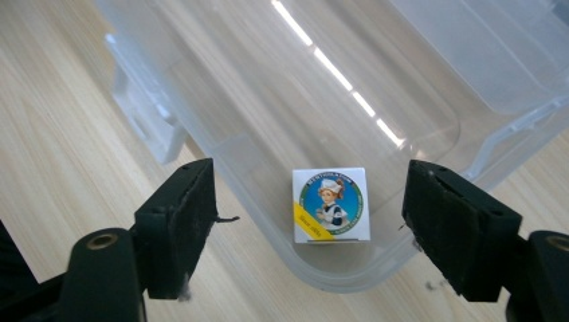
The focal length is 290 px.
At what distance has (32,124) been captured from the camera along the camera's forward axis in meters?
0.259

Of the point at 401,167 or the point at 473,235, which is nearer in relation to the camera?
the point at 473,235

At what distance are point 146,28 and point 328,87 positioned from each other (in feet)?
0.584

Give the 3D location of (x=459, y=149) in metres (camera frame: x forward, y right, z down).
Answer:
(0.250, 0.152, -0.011)

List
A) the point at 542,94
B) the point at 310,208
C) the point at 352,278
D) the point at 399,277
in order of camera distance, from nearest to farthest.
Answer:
the point at 352,278
the point at 310,208
the point at 399,277
the point at 542,94

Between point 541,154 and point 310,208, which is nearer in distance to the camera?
point 310,208

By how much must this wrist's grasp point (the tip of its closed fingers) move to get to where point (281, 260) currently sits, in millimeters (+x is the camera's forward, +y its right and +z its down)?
(125, -11, 73)

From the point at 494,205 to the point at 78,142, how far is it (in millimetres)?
298

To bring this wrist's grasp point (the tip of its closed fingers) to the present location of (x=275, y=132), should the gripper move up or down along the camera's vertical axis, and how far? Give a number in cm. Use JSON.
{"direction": "up", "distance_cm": 3.4}

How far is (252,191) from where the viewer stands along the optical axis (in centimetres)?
24.6

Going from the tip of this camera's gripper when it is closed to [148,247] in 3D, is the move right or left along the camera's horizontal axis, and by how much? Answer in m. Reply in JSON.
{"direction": "left", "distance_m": 0.041}

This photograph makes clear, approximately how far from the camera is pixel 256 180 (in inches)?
9.75

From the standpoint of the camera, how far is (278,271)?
236 millimetres

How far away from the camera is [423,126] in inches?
10.00

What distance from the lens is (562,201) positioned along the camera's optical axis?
24.2cm

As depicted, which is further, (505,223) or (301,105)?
(301,105)

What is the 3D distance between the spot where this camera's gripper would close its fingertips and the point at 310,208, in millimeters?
62

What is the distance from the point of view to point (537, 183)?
9.63 inches

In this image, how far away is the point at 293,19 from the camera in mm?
271

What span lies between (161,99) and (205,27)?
0.150m

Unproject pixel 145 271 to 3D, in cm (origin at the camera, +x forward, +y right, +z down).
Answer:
(7.0, -3.3, 2.7)

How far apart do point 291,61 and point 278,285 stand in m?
0.194

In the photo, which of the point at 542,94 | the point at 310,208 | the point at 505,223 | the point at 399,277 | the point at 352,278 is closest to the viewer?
the point at 505,223

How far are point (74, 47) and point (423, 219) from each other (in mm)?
324

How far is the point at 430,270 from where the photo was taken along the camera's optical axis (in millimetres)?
234

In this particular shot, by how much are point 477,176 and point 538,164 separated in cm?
5.7

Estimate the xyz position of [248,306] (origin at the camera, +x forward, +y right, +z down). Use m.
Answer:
(0.232, -0.027, 0.116)
